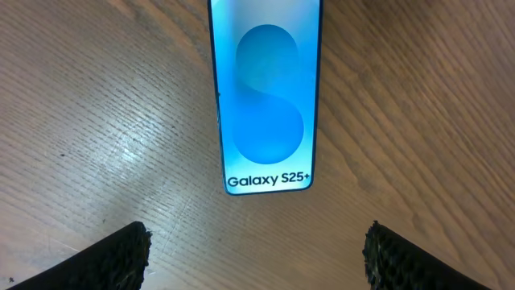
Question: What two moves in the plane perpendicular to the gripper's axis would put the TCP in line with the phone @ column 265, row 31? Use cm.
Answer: 0.5 cm right, 6.4 cm up

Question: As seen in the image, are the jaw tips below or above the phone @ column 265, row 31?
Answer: below

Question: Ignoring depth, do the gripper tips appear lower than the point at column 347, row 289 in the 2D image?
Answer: no

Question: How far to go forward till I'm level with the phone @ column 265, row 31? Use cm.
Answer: 11.8 cm

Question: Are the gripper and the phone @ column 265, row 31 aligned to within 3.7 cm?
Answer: no

